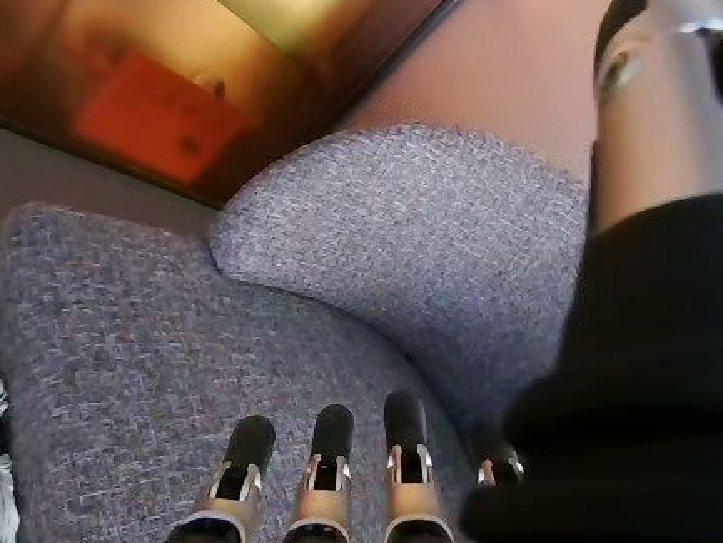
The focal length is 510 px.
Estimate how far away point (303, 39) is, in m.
1.092
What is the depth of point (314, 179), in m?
0.561
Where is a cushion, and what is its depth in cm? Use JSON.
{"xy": [441, 236], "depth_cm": 68.0}
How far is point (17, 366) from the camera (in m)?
0.385
